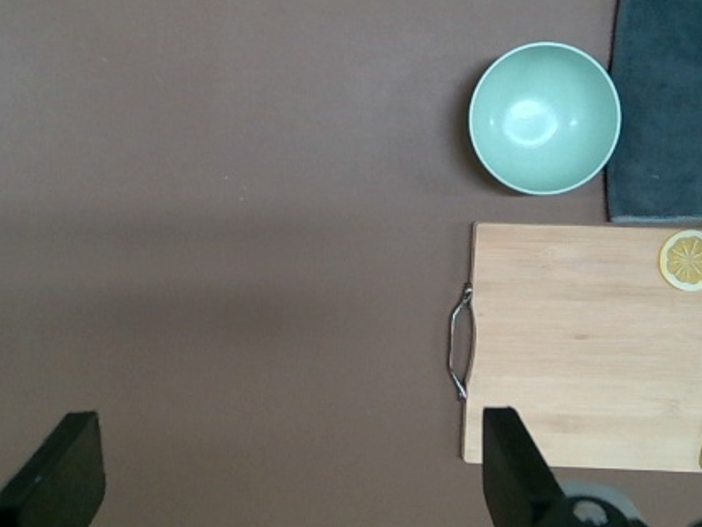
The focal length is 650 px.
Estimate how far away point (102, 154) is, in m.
0.626
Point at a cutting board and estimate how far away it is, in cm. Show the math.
Position in the image: (602, 352)
Opposite edges: (635, 468), (644, 227)
Size in the image = √((644 − 635)² + (468 − 227)²) = 241 px
Actual size ≈ 23.5 cm
Distance = focal length × actual size ÷ size in the image = 650 × 23.5 ÷ 241 = 63.4 cm
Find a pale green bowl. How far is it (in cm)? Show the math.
Position in the image: (545, 112)
Opposite edges: (468, 117), (620, 117)
Size in the image = 620 − 468 = 152 px
Actual size ≈ 13.3 cm
Distance = focal length × actual size ÷ size in the image = 650 × 13.3 ÷ 152 = 56.9 cm
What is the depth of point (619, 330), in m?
0.617
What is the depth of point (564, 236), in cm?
61.3
